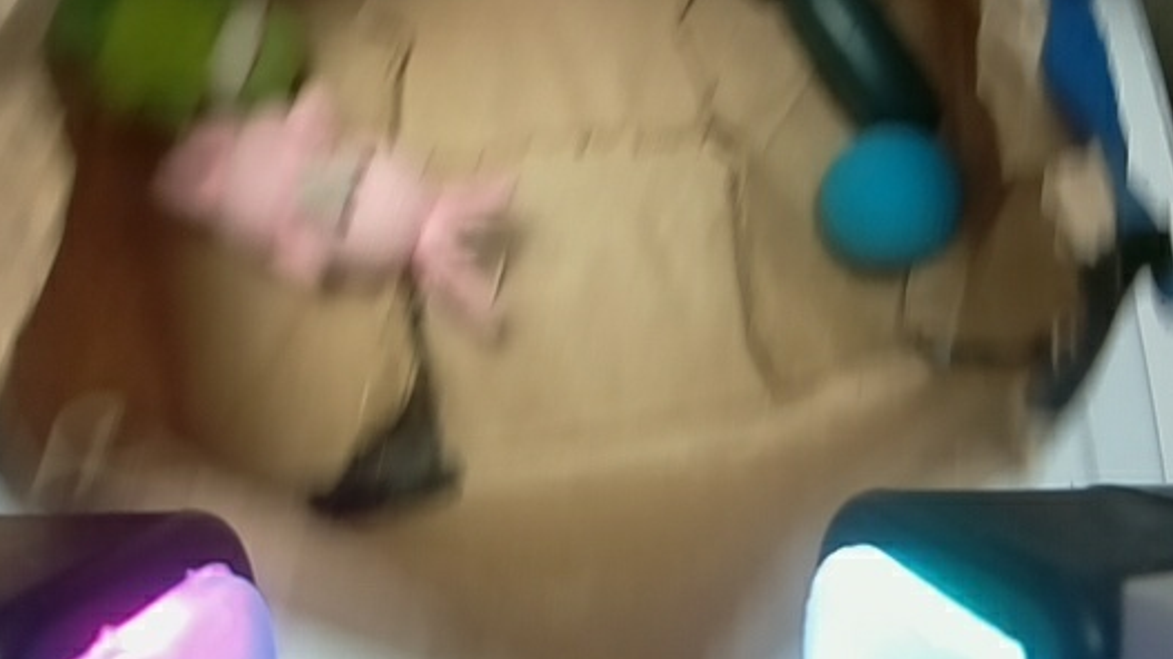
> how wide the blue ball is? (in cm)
The blue ball measures 3.9 centimeters across.
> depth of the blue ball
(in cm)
The range from the camera to the blue ball is 21.1 centimeters.
